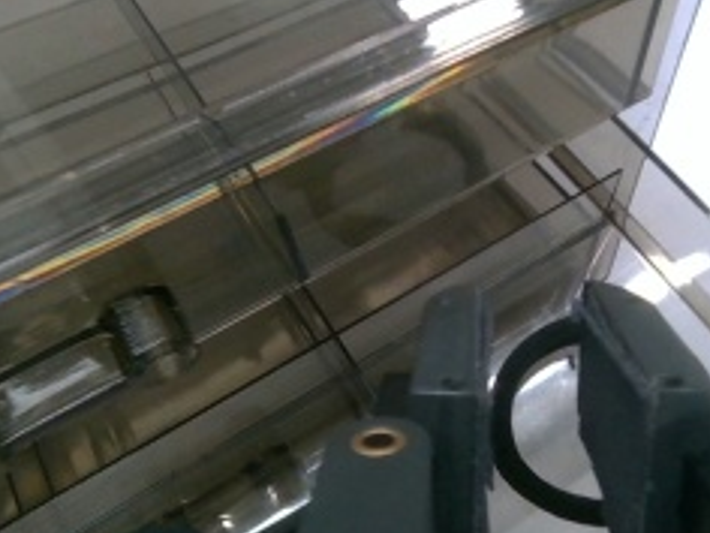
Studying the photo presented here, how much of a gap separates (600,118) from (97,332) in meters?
0.095

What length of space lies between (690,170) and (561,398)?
0.095 m

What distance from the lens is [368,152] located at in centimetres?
9.9

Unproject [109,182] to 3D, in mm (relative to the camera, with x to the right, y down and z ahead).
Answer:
(-30, -11, 90)

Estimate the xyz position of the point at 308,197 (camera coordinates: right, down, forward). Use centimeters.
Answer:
(-0.6, -1.0, 9.9)

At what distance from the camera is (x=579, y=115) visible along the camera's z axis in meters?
0.119

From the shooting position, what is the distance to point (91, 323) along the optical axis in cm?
9.2

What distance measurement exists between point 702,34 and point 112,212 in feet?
0.786

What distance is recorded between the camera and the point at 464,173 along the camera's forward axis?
11.4 cm

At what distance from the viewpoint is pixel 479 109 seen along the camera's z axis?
10.4 centimetres

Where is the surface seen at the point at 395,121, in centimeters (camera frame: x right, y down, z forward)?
(0.6, -2.1, 9.8)

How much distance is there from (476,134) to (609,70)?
29 mm

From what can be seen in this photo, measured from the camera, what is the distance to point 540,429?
16.4cm

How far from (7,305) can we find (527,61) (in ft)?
0.262

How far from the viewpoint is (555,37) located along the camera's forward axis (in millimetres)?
101

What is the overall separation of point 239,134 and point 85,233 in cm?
2.3

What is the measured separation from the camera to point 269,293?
0.108m

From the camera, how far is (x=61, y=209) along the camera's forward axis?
8.8 cm
